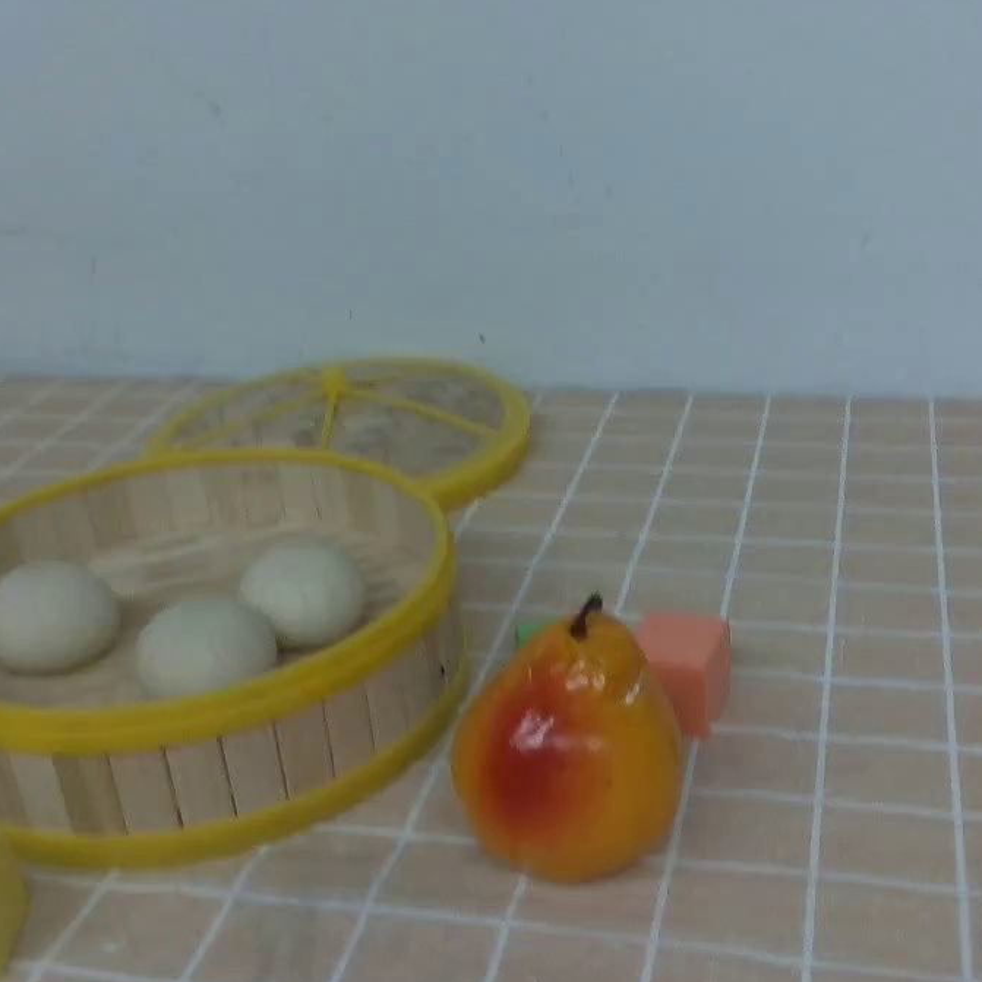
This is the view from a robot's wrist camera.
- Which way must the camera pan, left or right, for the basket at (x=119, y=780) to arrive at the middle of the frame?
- left
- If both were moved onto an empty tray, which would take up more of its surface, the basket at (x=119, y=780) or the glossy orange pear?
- the basket
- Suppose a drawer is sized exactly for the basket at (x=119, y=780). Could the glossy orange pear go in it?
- yes
